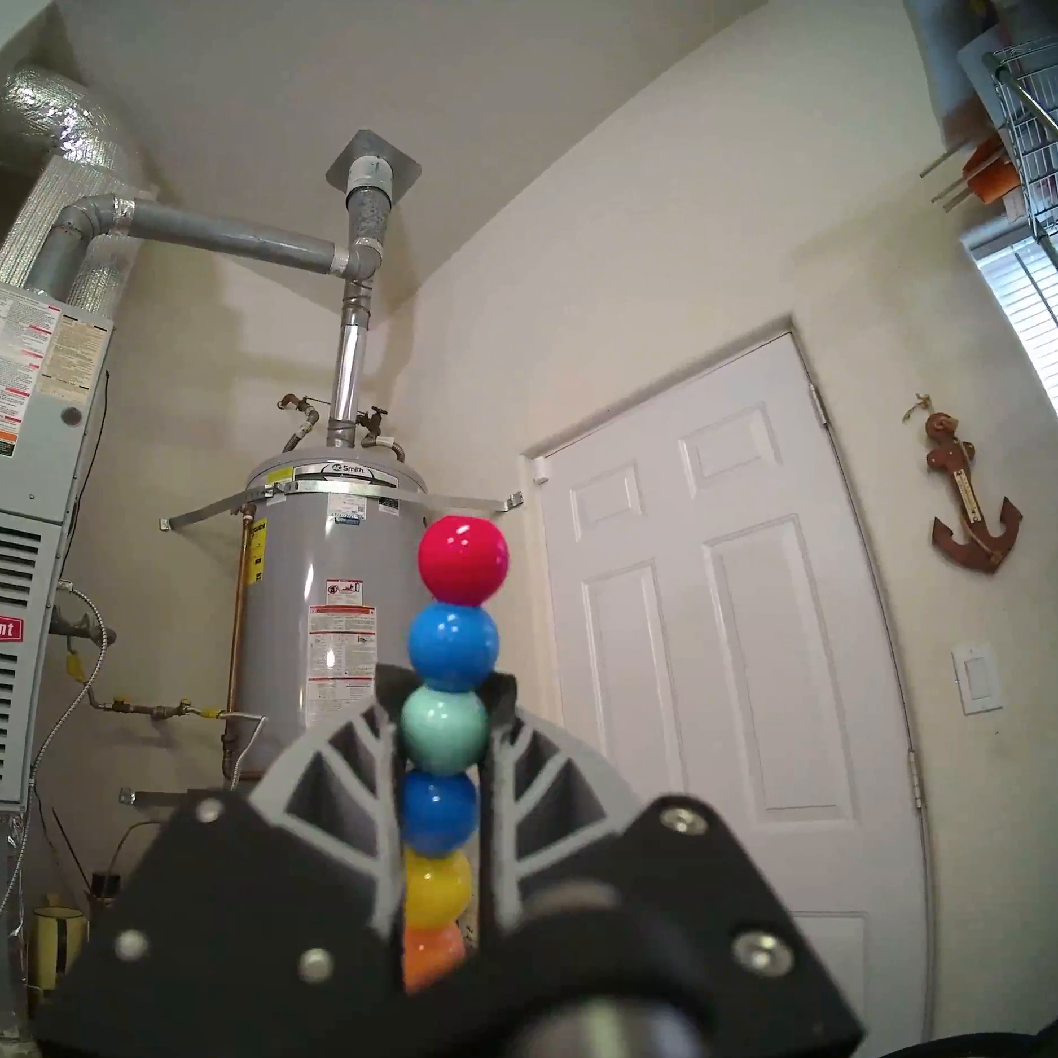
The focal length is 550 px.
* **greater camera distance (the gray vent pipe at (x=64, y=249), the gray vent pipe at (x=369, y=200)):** the gray vent pipe at (x=369, y=200)
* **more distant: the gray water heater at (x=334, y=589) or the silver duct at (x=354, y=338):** the silver duct
